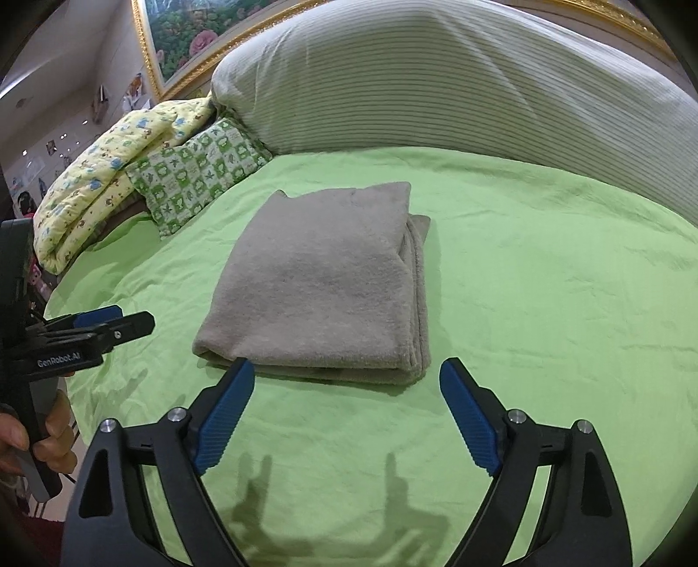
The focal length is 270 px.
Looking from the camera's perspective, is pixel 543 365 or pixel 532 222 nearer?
pixel 543 365

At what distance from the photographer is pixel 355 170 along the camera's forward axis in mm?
460

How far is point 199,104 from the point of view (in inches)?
21.52

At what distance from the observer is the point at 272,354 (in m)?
0.223

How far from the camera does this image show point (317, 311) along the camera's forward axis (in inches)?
9.18

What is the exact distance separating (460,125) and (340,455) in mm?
505

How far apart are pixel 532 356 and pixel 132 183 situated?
77.8 cm

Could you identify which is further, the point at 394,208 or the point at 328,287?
the point at 394,208

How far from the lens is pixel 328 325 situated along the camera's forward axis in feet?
0.732

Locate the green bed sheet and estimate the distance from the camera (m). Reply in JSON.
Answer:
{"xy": [544, 306], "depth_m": 0.225}

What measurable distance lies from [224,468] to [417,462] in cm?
16.3

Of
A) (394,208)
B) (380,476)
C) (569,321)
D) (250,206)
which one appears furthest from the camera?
(250,206)

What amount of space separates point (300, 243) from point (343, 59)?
0.386 metres

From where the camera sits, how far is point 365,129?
1.509 ft

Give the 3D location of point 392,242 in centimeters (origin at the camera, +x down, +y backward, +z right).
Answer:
(-4.5, -25.5, 4.5)

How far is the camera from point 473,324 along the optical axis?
0.237 meters

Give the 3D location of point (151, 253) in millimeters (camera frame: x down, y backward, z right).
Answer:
(-80, -484, -441)

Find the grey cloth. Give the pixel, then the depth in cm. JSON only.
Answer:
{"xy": [319, 283], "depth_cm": 24.4}

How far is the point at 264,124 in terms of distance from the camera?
53.6 cm
